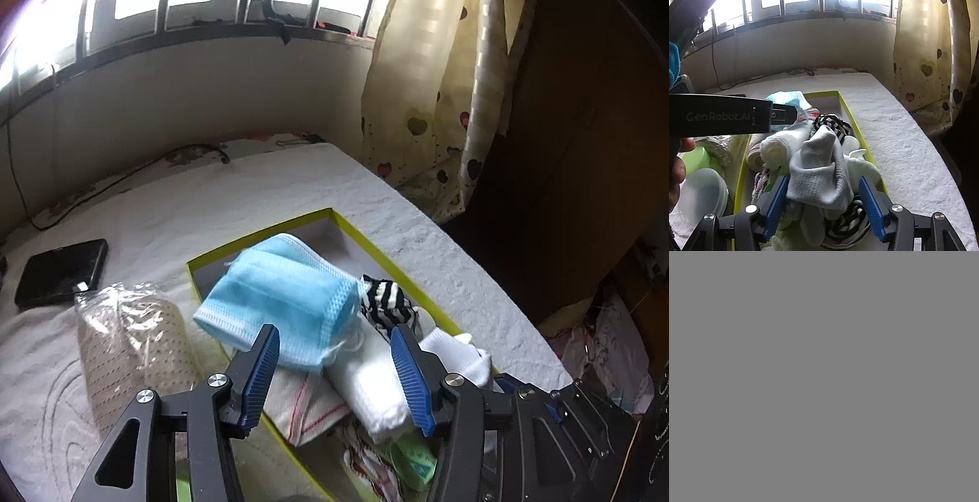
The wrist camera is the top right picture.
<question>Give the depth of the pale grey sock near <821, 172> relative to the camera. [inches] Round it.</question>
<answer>Around 4 in.</answer>
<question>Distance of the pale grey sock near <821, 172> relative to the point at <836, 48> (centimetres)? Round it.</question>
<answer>Around 52 cm.</answer>
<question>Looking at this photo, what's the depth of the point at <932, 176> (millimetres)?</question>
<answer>Around 168 mm.</answer>
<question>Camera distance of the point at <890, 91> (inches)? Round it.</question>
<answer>Around 23 in.</answer>
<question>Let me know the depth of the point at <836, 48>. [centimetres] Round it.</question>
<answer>Around 51 cm.</answer>
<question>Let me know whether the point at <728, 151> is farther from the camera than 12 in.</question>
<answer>No.</answer>
